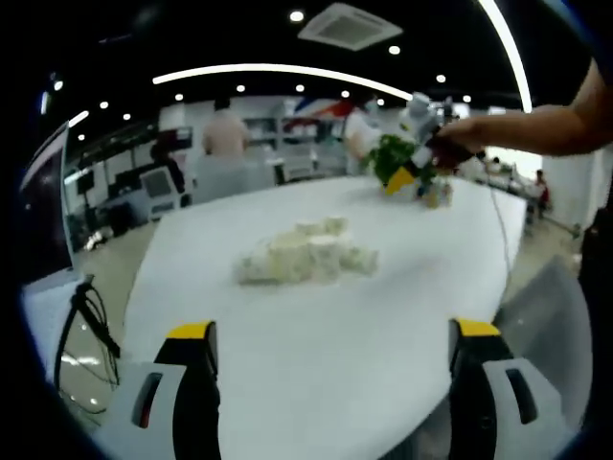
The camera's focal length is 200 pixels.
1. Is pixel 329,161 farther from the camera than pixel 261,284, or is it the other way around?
pixel 329,161
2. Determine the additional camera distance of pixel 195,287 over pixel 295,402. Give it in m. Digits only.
0.185
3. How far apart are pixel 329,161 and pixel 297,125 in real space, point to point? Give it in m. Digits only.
2.807
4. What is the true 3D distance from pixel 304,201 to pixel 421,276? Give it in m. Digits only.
0.630
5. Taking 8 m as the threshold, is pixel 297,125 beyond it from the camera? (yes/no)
no
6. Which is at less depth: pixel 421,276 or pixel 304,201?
pixel 421,276
